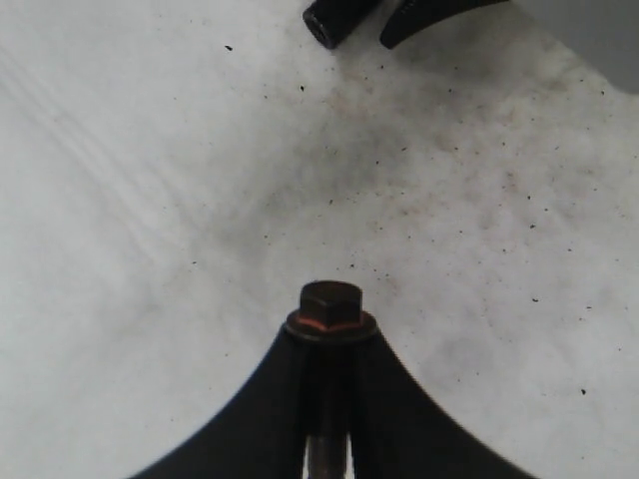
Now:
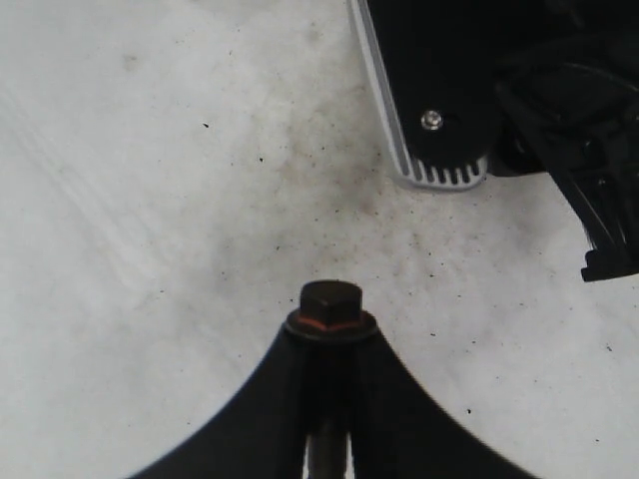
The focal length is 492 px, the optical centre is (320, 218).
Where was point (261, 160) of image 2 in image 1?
[302, 89]
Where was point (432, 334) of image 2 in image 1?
[535, 300]
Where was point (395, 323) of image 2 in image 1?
[486, 288]
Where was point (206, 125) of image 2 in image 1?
[228, 47]
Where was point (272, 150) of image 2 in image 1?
[315, 74]
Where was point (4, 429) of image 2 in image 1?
[31, 428]
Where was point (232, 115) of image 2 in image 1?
[260, 31]
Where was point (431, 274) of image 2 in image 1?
[532, 225]
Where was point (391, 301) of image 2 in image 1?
[480, 261]
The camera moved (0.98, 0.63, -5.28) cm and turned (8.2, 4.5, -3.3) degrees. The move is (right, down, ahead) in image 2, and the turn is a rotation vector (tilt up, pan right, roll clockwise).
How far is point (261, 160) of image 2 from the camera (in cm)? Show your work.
Match in image 1: (302, 89)
Lens distortion: small
Without the rotation = (302, 89) rotated by (-8.2, -4.5, 3.3) degrees = (269, 160)
Disparity in x = 269 - 261 = 8 px, too small to triangulate
Estimated depth: about 25.5 cm
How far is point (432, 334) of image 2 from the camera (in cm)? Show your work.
Match in image 1: (535, 300)
Lens distortion: small
Without the rotation = (535, 300) rotated by (-8.2, -4.5, 3.3) degrees = (490, 382)
Disparity in x = 490 - 432 = 58 px
Pixels from centre = 490 - 320 = 170 px
Depth = (focal length * move right - pixels from centre * move ahead) / disparity = (492 * 0.98 - 170 * (-5.28)) / 58 = (482.16 - (-897.6)) / 58 = 1379.76 / 58 = 23.8 cm
